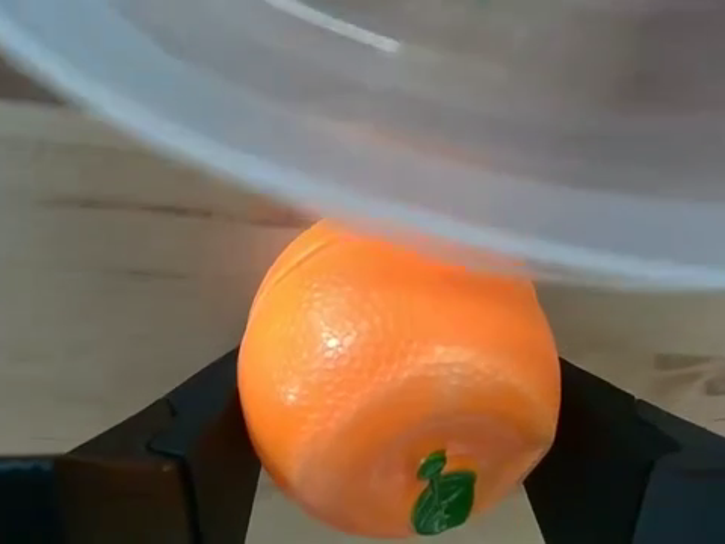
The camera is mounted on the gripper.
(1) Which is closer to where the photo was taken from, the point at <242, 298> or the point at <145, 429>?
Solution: the point at <145, 429>
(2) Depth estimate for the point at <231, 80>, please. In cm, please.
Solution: ~7.7 centimetres
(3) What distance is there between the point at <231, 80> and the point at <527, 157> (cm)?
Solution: ~5.2 centimetres
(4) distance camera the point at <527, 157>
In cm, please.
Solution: ~8.7 centimetres
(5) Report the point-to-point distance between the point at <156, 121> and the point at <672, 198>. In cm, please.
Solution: ~9.3 centimetres
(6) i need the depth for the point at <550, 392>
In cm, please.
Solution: ~7.6 centimetres
